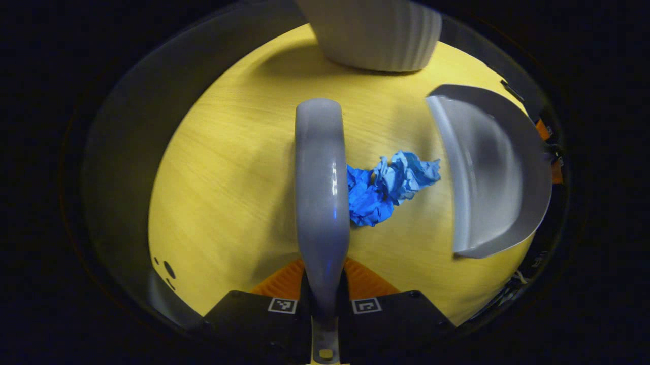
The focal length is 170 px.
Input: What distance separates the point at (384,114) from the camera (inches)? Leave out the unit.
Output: 6.2
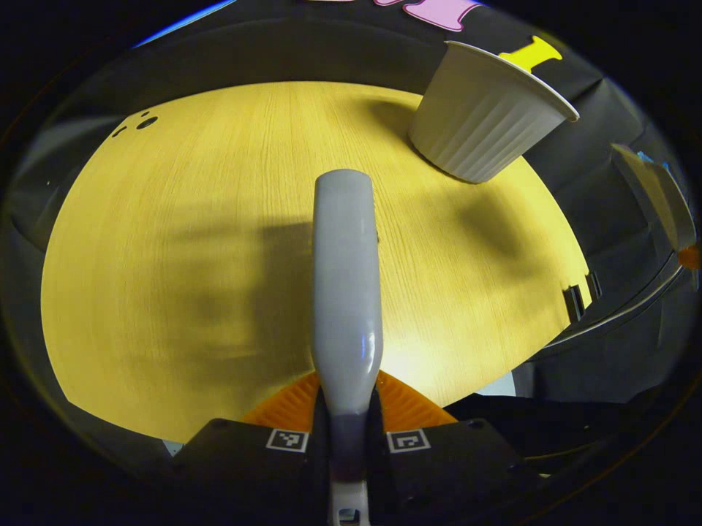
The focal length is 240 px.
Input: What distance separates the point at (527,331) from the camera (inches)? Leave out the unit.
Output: 9.4
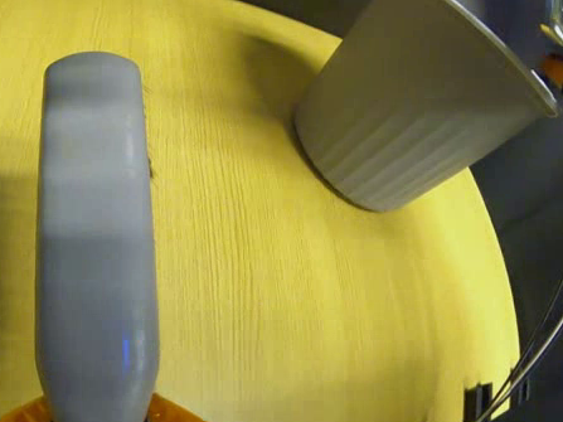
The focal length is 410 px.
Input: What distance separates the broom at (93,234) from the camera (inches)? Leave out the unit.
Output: 3.6
